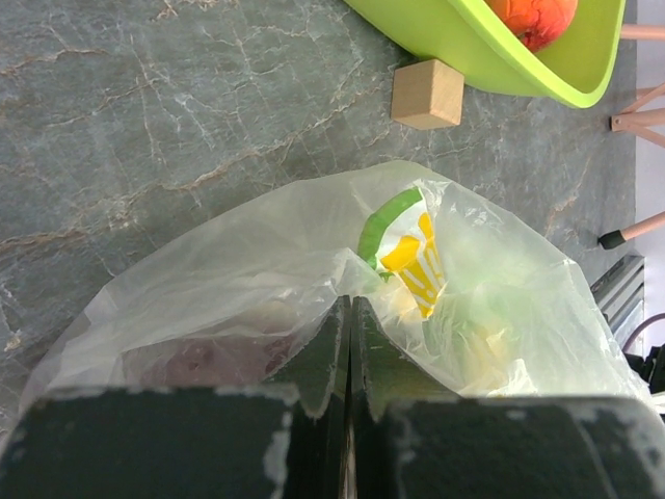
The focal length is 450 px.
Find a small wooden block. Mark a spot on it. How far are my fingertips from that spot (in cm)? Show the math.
Where the fingertips would meet: pixel (351, 307), depth ≈ 14.9 cm
Small wooden block: pixel (428, 82), depth ≈ 24.6 cm
Ahead = object depth − fingertip depth = 24.6 − 14.9 = 9.7 cm
Right of the fingertips ≈ 4.1 cm
Down from the fingertips ≈ -11.1 cm
Straight-line distance = √(ahead² + right² + down²) = √(9.7² + 4.1² + (-11.1)²) = 15.3 cm
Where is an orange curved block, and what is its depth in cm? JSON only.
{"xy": [538, 20], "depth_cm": 28.7}
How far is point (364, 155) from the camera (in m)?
0.254
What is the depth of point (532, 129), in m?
0.398
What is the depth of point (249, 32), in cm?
19.8
